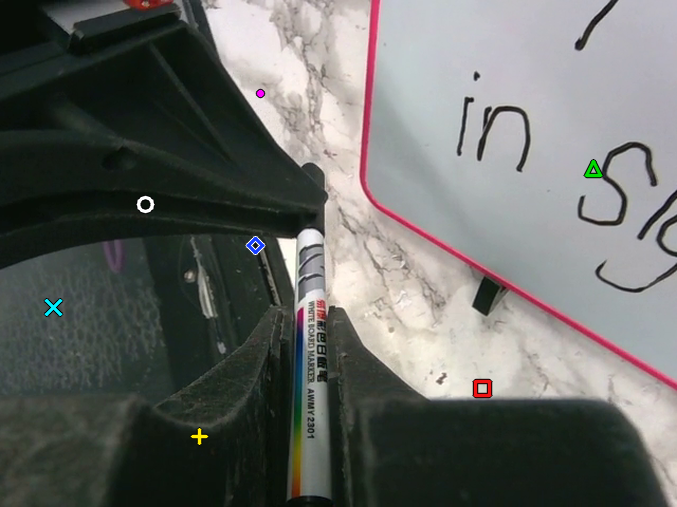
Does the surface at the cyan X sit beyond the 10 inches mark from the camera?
Yep

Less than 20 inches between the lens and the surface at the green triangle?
Yep

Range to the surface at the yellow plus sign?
Roughly 1.7 inches

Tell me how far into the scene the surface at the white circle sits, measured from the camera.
Roughly 5.6 inches

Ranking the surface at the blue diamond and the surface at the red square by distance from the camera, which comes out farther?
The surface at the blue diamond

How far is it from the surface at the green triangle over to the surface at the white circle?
Roughly 8.3 inches

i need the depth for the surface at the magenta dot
Roughly 18.7 inches

